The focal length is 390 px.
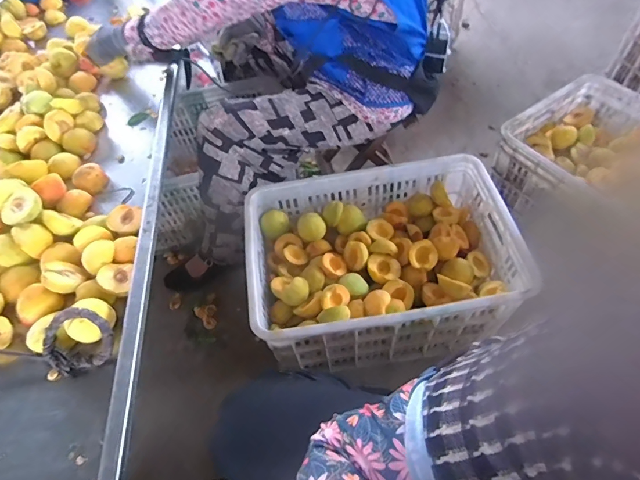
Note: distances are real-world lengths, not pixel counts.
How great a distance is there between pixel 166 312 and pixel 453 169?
2.651 feet

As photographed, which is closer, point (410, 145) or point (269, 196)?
point (269, 196)

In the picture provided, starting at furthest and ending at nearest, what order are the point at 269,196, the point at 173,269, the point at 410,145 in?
the point at 410,145
the point at 173,269
the point at 269,196

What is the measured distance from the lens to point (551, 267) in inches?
41.02

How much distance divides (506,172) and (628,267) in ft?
1.190

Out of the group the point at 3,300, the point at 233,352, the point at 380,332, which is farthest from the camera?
the point at 233,352

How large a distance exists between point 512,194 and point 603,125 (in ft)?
1.099

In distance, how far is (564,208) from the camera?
3.015 ft

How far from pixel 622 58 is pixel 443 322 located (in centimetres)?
127.6

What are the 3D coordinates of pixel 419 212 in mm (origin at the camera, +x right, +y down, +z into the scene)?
(234, -65, 919)

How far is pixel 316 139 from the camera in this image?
87.6 cm

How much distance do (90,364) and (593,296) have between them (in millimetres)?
1085

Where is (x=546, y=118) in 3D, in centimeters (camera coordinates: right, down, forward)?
(60.0, -32.3, 103.7)

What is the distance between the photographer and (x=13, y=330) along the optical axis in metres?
0.579

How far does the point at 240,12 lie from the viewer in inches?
28.90

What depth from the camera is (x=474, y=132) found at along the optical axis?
136.2 centimetres

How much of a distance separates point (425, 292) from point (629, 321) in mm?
536

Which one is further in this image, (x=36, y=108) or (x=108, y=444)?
(x=36, y=108)

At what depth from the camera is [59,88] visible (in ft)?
2.934

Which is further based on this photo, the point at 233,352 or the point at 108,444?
the point at 233,352

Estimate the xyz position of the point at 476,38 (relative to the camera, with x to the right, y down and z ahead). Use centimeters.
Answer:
(71.0, -91.3, 177.3)

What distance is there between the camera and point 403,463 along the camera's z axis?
22.8 cm

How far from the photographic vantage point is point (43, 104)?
83.8 cm
